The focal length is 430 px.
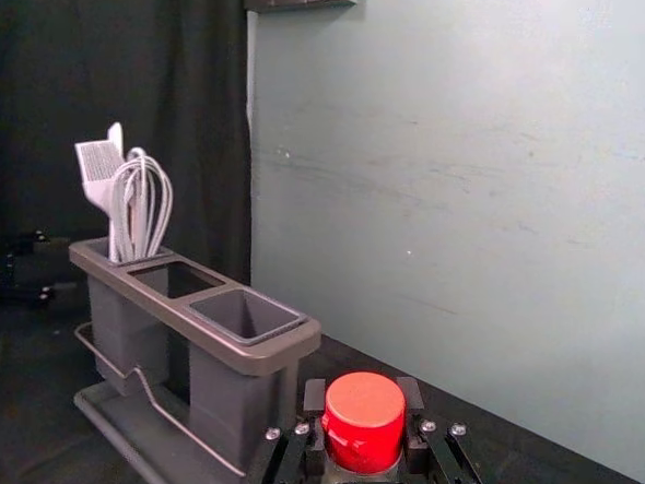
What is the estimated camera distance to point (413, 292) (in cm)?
84.0

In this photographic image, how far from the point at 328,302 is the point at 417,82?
0.504m

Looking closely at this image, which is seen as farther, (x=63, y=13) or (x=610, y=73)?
(x=63, y=13)

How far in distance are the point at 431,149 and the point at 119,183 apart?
1.842 feet

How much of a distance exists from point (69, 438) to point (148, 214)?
204 mm

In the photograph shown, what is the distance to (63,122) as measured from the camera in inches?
32.01

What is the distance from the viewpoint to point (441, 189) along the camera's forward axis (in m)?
0.760

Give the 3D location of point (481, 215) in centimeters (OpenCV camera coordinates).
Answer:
(27.1, -4.5, 72.5)

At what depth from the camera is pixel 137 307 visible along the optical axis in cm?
35.0

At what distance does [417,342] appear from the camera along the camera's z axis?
33.84 inches

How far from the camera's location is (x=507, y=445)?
16.19 inches

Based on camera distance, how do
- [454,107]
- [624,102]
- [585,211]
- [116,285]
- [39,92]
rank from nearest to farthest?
1. [116,285]
2. [624,102]
3. [585,211]
4. [454,107]
5. [39,92]

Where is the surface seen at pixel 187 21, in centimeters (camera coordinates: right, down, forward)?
(-27.9, -45.7, 88.3)

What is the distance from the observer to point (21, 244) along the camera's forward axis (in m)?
0.466

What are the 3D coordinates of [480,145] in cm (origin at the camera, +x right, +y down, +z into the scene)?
(26.1, -15.9, 70.2)

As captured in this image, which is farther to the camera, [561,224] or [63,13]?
[63,13]

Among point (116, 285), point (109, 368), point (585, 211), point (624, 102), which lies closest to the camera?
point (116, 285)

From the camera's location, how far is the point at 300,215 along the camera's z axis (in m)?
0.981

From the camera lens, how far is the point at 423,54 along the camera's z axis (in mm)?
727

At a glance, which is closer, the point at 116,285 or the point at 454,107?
the point at 116,285

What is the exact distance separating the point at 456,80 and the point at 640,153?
289 mm

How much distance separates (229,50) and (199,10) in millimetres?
95

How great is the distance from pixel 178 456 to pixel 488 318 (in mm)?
577
